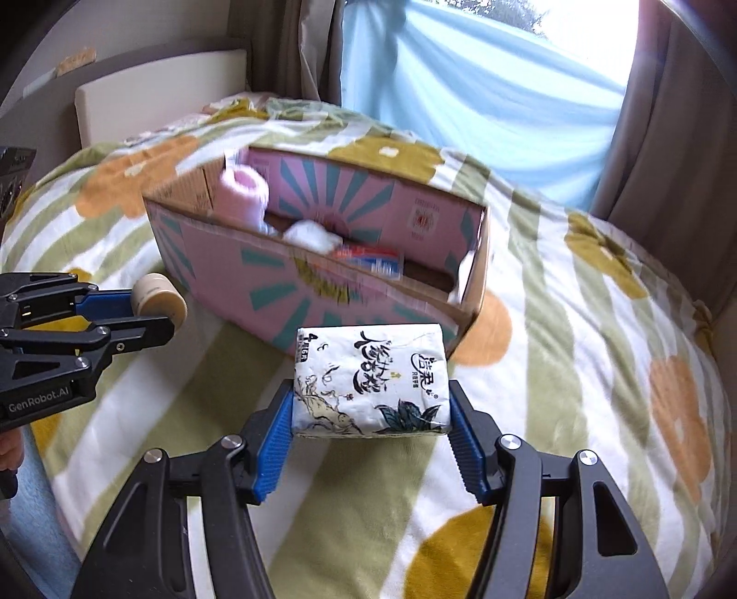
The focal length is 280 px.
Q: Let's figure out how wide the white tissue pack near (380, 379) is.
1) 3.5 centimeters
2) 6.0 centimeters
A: 2
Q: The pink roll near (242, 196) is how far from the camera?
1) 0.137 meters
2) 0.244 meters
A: 2
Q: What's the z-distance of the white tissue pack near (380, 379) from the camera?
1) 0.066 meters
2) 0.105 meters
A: 2
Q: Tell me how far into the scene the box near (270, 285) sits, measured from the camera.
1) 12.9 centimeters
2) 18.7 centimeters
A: 2
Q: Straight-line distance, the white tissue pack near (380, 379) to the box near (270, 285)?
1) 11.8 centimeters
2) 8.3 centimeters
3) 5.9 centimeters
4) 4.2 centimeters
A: 1
